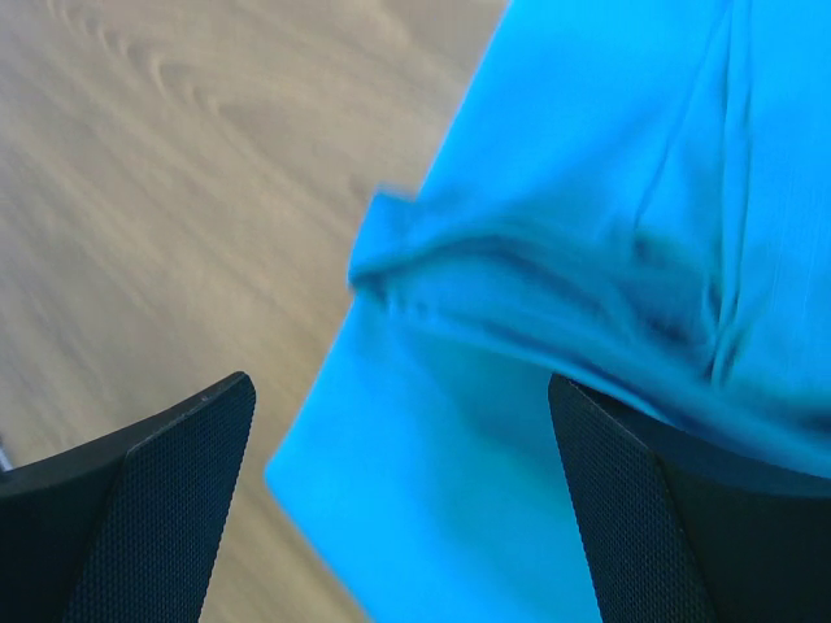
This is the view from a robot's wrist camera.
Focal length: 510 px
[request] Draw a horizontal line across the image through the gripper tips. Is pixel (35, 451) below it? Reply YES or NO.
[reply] YES.
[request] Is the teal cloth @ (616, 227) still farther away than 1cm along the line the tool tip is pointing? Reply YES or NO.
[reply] YES.
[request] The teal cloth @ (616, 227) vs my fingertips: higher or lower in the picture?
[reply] Higher.
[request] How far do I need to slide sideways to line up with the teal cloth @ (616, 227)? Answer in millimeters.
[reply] 62mm to the right.
